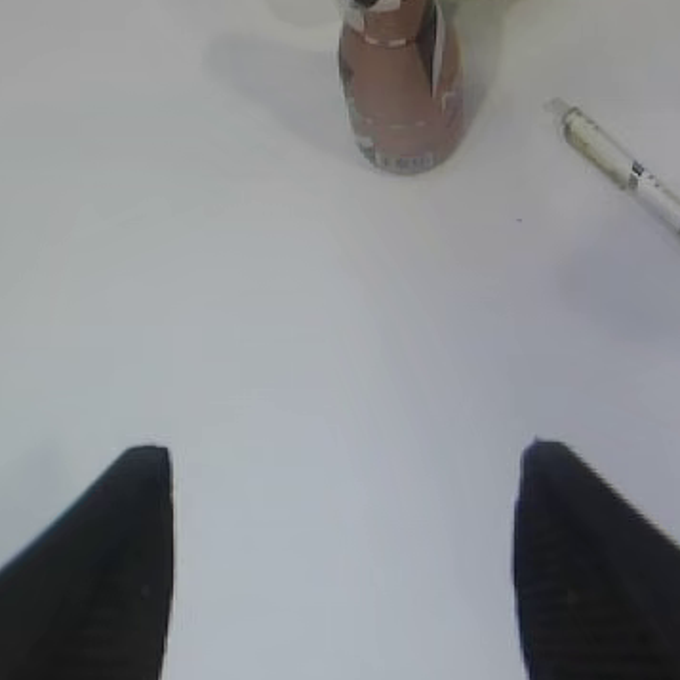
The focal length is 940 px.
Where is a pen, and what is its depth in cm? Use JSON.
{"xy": [587, 138], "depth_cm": 47.8}
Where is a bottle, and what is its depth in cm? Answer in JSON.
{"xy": [397, 52], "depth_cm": 40.2}
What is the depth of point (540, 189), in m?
0.481
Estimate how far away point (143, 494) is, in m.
0.103
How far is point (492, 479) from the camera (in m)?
0.433
